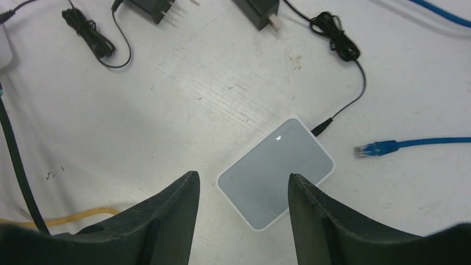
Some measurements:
need to line the fingers up with the black power adapter at (158, 6), which way, left or right? left
Say the depth of the black power adapter at (158, 6). 28 cm
For this frame, decide whether the end effector is aligned with the small black plug at (249, 4) to within 2 cm. yep
Is the small black plug at (249, 4) beyond where the jaws end up after a 9 cm advance along their pointing direction? yep
